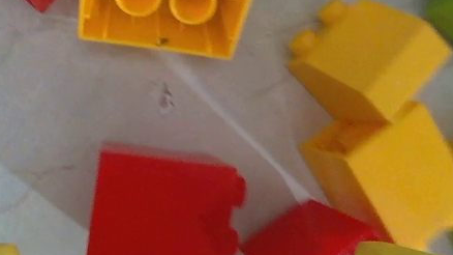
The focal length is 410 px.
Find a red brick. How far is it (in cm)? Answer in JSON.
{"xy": [161, 214], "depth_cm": 11.0}
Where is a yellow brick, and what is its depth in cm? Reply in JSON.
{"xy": [391, 172], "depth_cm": 12.3}
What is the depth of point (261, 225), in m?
0.149
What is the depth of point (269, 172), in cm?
14.9
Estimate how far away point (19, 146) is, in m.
0.132
